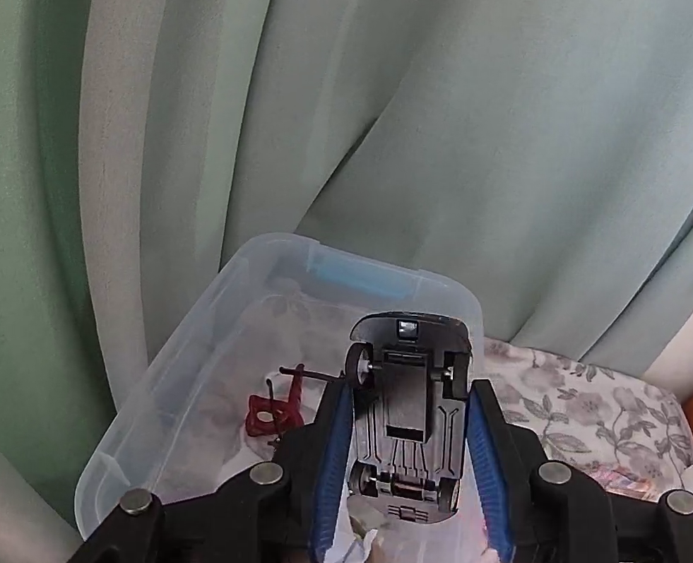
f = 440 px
> How far away from the viewer does the red hair clip near (269,410) sit in cm?
From where the picture was taken, the red hair clip near (269,410) is about 40.1 cm away.
> From where this photo was taken, how far away is the spot at pixel (263,381) in cm?
In camera coordinates, the spot at pixel (263,381) has a depth of 45.9 cm.
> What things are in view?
A toy car, a clear plastic bin, a small red item, a floral cloth, curtains and gripper jaws.
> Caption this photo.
A robotic gripper works above a clear plastic bin in front of pale green curtains.
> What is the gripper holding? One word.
Car
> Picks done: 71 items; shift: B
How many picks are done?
71 items
> distance camera the black toy car near (407,417)
[cm]
In this image, the depth of the black toy car near (407,417) is roughly 11.5 cm.
